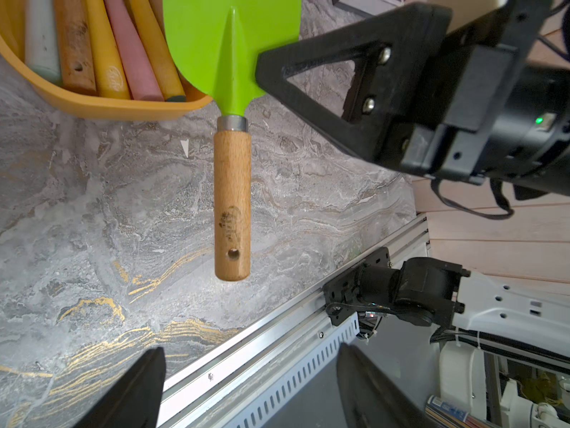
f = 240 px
**gap between jaw tips and the wooden handle at pixel (231, 208)?**
Estimated at 7.0 centimeters.

